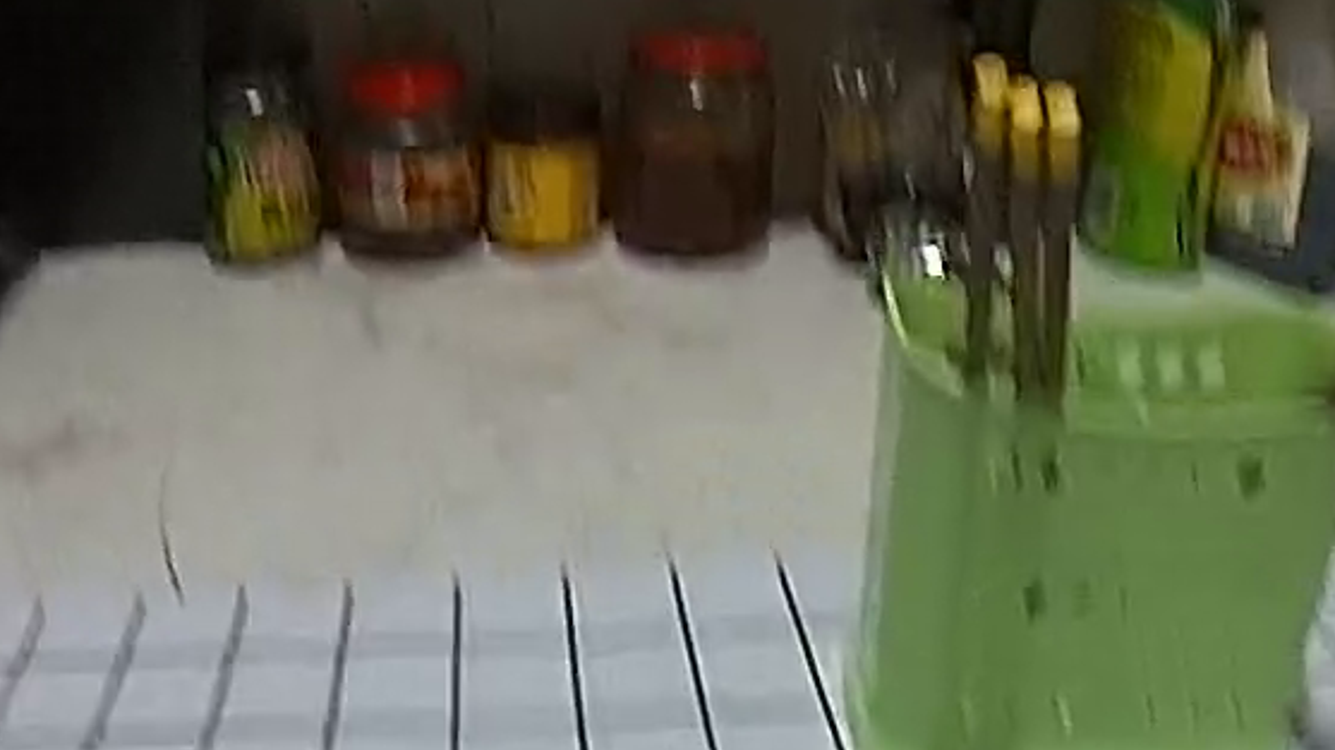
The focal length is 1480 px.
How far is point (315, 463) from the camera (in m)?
0.599
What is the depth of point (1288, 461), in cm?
40.5
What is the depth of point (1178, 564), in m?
0.418
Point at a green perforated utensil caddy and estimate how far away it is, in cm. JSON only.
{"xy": [1091, 583], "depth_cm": 41.8}
